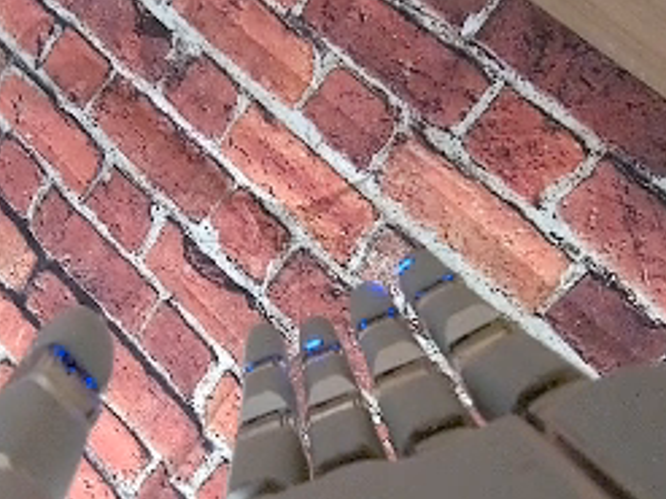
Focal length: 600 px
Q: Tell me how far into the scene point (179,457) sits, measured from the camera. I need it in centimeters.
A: 61.0 centimeters
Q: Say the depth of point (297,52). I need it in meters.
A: 0.601 meters
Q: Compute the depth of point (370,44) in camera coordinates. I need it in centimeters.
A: 58.1 centimeters
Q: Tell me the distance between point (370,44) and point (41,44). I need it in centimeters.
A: 39.8 centimeters
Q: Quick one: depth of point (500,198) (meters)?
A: 0.543 meters
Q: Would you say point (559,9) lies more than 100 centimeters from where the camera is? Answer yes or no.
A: No
